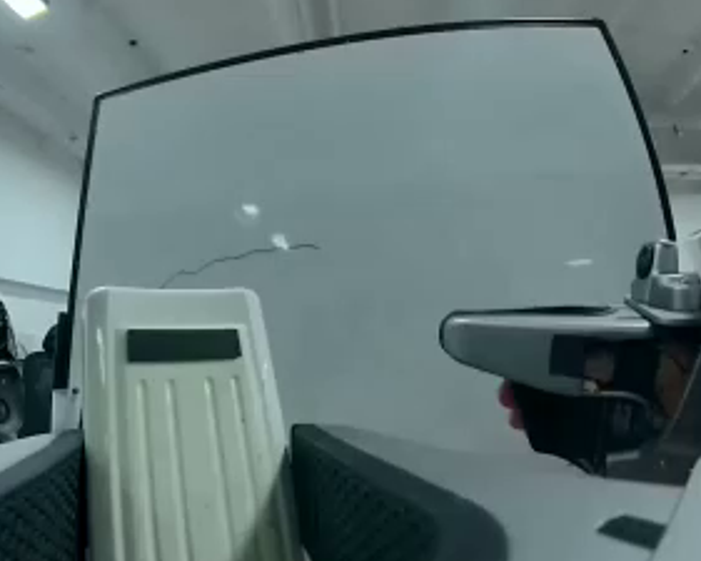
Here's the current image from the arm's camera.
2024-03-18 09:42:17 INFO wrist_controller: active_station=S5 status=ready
need distance the point at (38, 118) to the point at (143, 487)
Answer in cm. Use a full sentence.
The 3D distance between the point at (38, 118) and the point at (143, 487) comes to 422.0 cm.

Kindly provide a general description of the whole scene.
A large, pale board with a dark border fills most of the view and bears a single thin, wavy line. In the foreground stands a pale, ridged piece between dark, textured parts, while a grey and black device extends in from the right. A light-coloured ceiling is visible above the board.

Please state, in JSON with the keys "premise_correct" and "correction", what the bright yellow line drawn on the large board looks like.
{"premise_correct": false, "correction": "The line on the board is dark rather than bright yellow, and it is thin and wavy."}

How far does the point seen at (178, 549) sit from the point at (31, 275) in cm? Use a full sentence.
Taking depth into account, the point at (31, 275) and the point seen at (178, 549) are 405.8 cm apart.

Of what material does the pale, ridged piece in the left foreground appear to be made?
Hard, moulded plastic

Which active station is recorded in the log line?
The recorded active station is S5.

how about the point at (143, 487), is it farther than 20 cm from the camera
Return a boolean.
false

